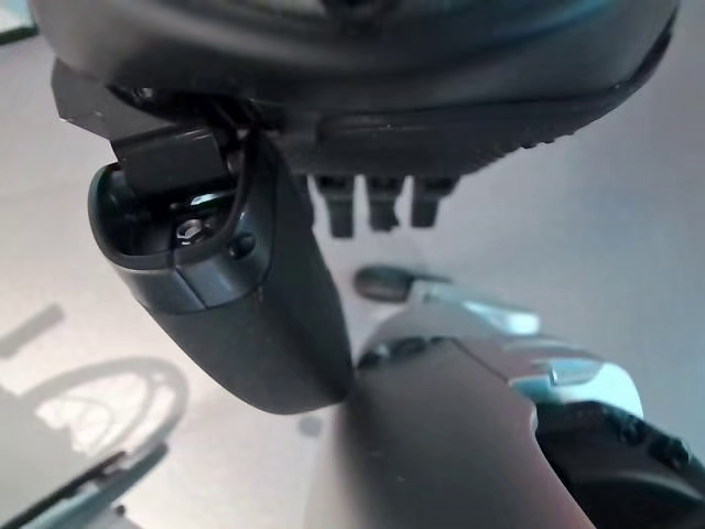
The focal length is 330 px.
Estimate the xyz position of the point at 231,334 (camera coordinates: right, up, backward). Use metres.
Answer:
(-0.027, -0.013, -0.074)

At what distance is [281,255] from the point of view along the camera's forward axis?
6.9 centimetres

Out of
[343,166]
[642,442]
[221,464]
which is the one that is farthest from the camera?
[221,464]

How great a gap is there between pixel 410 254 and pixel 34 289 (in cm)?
66.8

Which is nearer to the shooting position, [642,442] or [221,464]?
[642,442]

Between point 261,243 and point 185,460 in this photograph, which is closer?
point 261,243

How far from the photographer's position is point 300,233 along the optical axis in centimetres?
7.4

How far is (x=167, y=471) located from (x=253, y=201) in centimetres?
67.8

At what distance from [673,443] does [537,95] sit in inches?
6.77

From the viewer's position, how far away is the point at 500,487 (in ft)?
0.455

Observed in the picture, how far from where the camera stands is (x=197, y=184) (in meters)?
0.062

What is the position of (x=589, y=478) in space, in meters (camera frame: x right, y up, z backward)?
(0.100, -0.085, -0.139)

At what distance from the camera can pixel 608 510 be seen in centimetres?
13.2

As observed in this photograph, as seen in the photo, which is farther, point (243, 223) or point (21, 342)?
point (21, 342)

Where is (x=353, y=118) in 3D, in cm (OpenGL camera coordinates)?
(0.0, 3.0, -6.4)

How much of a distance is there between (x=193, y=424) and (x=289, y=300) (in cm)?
60.6

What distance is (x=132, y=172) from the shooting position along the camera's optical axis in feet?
0.198

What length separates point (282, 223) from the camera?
68 millimetres

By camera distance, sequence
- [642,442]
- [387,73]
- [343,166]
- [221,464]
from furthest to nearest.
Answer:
[221,464] → [642,442] → [343,166] → [387,73]

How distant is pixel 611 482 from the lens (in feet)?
0.443

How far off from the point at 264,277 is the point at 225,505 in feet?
2.154

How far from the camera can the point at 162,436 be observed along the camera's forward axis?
56.8cm

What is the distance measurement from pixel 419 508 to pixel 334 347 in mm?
94
